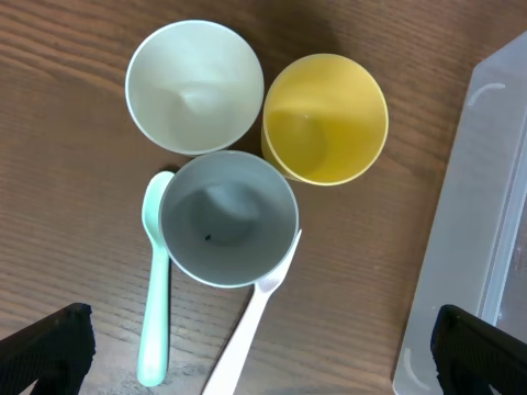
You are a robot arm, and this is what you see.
Suppose the image is cut down the middle and the two halves trade places. Would the teal spoon at [152, 367] then sit in the right-hand half? -> yes
To crop the yellow cup at [325, 109] out of the photo while keeping the teal spoon at [152, 367], which edge should you trim from: top or bottom? -> top
To push the teal spoon at [152, 367] away from the yellow cup at [325, 109], which side of the teal spoon at [152, 367] does my hand go on, left or right, from the camera's view? -> right
